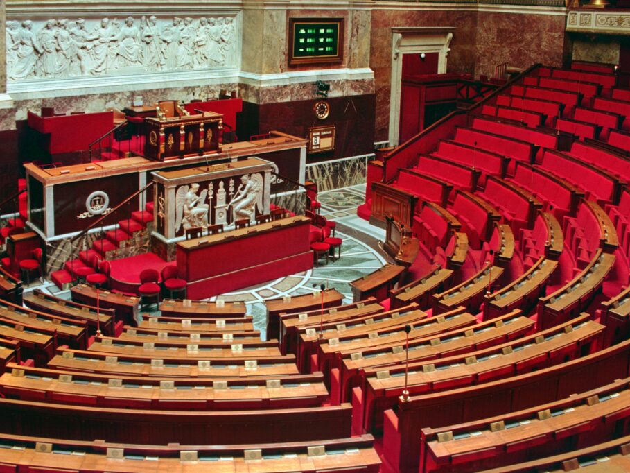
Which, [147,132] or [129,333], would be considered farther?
[147,132]

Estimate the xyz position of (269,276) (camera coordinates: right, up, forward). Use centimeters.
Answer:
(-58, -50, 1004)

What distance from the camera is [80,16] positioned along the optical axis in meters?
11.2

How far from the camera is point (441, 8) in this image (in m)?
15.3

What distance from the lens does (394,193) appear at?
11741 mm

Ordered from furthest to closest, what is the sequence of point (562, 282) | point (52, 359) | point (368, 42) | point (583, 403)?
point (368, 42), point (562, 282), point (52, 359), point (583, 403)

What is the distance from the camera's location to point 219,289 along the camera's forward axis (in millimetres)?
9564

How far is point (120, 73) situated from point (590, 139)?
688cm

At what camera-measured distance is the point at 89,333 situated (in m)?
7.10

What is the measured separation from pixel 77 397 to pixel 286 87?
8.80 m

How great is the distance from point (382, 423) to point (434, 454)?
3.58 feet

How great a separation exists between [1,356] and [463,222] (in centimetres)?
646

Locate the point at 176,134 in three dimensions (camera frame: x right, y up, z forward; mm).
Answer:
(-1838, 1355, 10576)

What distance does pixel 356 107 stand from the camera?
46.4 ft

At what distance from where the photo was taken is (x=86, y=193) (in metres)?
9.99

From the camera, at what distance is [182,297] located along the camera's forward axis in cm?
918

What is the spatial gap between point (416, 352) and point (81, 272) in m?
4.94

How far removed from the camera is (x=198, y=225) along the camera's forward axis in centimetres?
1026

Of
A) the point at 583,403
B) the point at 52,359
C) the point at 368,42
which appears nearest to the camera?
the point at 583,403

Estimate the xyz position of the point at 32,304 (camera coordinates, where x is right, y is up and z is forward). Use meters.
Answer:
(-2.67, -0.64, 7.52)

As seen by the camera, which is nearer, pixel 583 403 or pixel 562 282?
pixel 583 403

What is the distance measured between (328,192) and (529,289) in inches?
288
